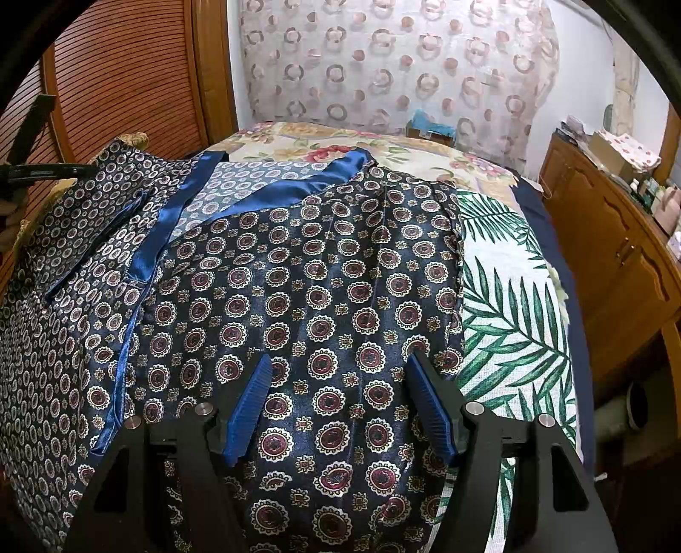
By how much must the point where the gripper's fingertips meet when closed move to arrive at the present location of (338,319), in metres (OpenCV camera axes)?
(-0.001, -0.022, 0.010)

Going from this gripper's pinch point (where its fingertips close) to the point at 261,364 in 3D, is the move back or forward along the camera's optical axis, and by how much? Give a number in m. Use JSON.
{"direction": "back", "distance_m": 0.023}

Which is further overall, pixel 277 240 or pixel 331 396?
pixel 277 240

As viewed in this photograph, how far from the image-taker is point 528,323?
0.507 feet

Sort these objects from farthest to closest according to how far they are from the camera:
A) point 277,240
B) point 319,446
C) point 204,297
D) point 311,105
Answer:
point 311,105, point 277,240, point 204,297, point 319,446

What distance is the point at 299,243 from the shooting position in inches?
6.95

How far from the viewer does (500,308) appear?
16.3 centimetres

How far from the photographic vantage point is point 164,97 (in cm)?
68.9

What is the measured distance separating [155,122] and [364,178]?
1.069 metres

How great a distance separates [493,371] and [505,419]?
0.074 meters

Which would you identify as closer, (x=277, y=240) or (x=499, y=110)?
(x=277, y=240)

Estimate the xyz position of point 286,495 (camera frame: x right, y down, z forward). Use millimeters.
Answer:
(-22, 84, 85)

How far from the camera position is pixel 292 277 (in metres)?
0.158

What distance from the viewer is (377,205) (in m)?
0.192

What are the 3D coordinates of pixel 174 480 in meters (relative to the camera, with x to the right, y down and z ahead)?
(-0.075, 0.086, 0.082)

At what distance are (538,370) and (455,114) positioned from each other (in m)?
1.855

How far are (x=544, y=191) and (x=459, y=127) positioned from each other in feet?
2.433

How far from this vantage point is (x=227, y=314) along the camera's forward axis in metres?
0.144

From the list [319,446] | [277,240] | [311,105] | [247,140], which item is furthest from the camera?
[311,105]

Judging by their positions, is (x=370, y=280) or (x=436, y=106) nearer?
(x=370, y=280)

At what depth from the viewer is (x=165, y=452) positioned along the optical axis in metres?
0.058

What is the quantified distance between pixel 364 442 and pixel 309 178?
0.215 m

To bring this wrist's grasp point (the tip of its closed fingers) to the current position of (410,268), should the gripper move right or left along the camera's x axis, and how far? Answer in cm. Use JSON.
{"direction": "right", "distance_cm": 4.1}

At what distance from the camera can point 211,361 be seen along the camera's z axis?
0.126 metres

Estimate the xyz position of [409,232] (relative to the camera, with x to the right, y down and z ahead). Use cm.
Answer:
(4.7, -4.0, 17.3)

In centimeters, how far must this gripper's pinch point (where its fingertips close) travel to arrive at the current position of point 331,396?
1.9

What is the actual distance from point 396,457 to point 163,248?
20.6 centimetres
